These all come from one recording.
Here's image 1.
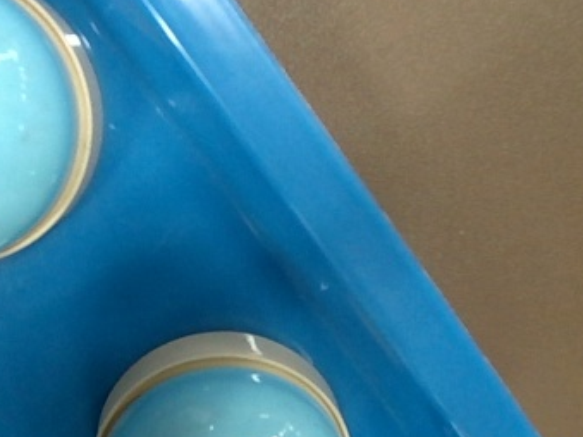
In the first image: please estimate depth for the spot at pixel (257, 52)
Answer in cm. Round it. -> The camera sees the spot at pixel (257, 52) at a depth of 12 cm.
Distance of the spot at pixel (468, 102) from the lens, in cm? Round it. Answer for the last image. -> The depth of the spot at pixel (468, 102) is 16 cm.
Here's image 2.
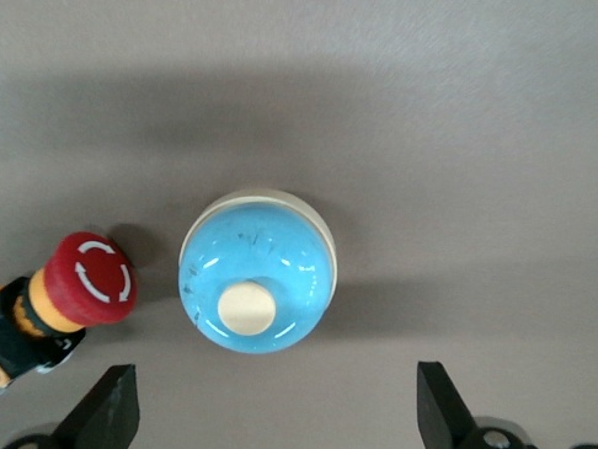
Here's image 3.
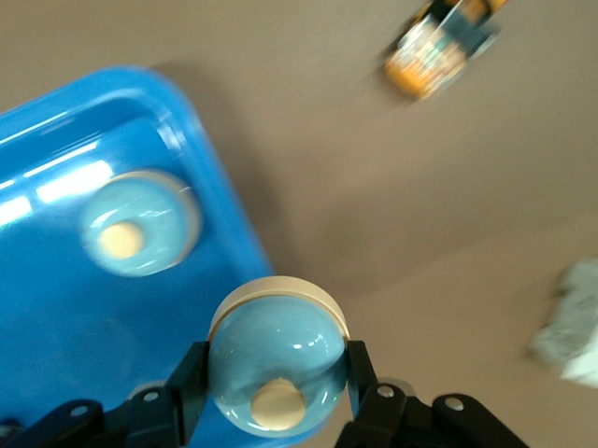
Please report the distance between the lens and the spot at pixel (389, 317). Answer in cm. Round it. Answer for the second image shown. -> The distance between the camera and the spot at pixel (389, 317) comes out to 21 cm.
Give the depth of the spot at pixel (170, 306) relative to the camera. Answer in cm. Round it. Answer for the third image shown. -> The range from the camera to the spot at pixel (170, 306) is 25 cm.
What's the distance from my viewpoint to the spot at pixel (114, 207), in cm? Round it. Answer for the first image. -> The distance between the lens and the spot at pixel (114, 207) is 15 cm.
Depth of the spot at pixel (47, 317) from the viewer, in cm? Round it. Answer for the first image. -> The camera sees the spot at pixel (47, 317) at a depth of 16 cm.
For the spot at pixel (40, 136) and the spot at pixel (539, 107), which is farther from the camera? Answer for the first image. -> Of the spot at pixel (40, 136) and the spot at pixel (539, 107), the more distant from the viewpoint is the spot at pixel (539, 107).
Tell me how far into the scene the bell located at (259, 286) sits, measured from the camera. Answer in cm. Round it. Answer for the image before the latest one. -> Looking through the camera, the bell located at (259, 286) is about 17 cm away.
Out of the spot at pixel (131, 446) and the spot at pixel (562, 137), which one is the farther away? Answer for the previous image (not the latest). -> In terms of distance to the camera, between the spot at pixel (131, 446) and the spot at pixel (562, 137) the larger belongs to the spot at pixel (131, 446).
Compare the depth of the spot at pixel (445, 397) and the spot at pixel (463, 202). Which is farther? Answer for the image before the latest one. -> Between the spot at pixel (463, 202) and the spot at pixel (445, 397), the one that lies farther from the camera is the spot at pixel (463, 202).
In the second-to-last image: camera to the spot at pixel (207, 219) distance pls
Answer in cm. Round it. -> The scene depth at the spot at pixel (207, 219) is 19 cm.
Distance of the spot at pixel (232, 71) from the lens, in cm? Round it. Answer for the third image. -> Along the camera's viewing axis, the spot at pixel (232, 71) is 21 cm out.
